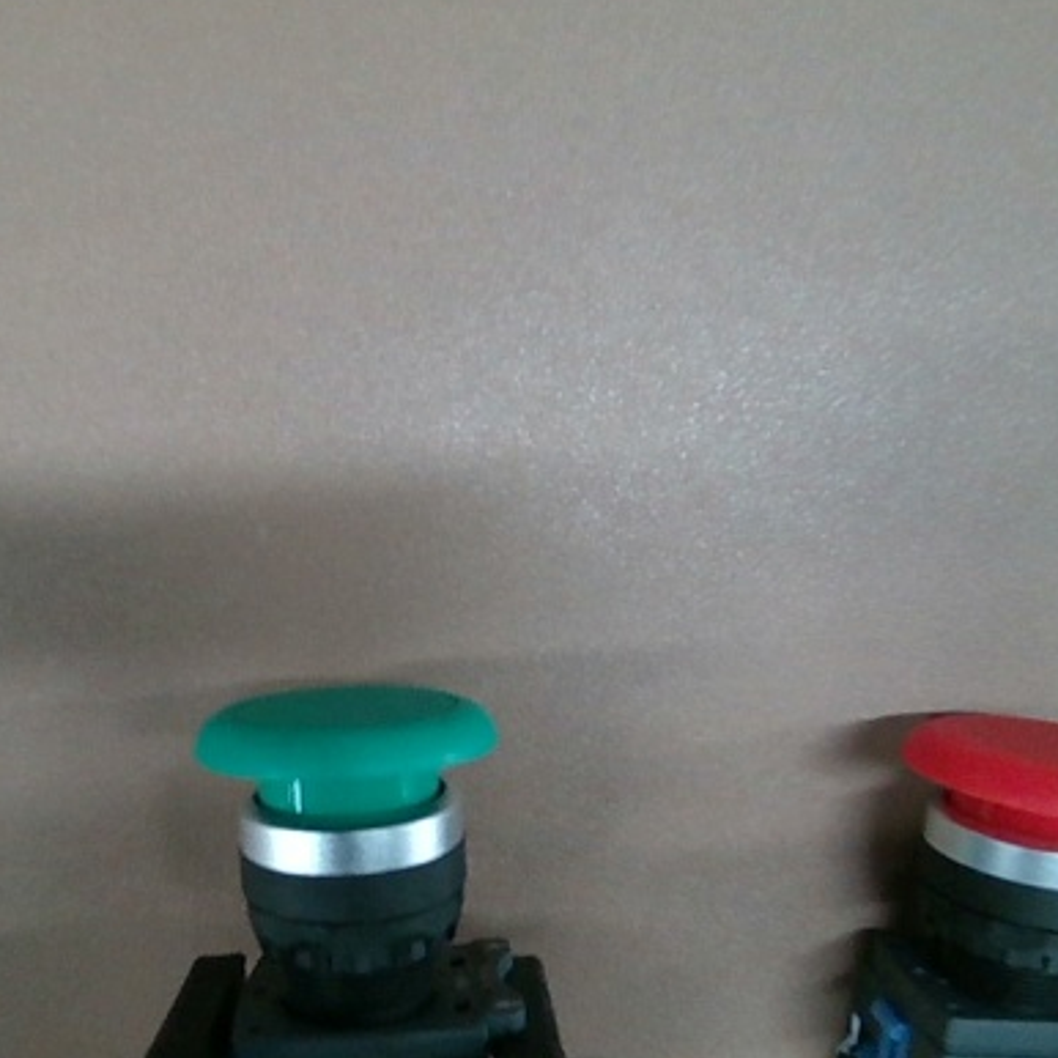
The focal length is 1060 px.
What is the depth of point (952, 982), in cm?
15.6
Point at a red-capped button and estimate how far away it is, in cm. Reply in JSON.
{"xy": [1042, 785], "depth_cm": 14.5}
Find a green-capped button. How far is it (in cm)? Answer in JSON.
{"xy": [341, 757], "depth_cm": 12.7}
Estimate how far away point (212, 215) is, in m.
0.157
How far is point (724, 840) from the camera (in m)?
0.172
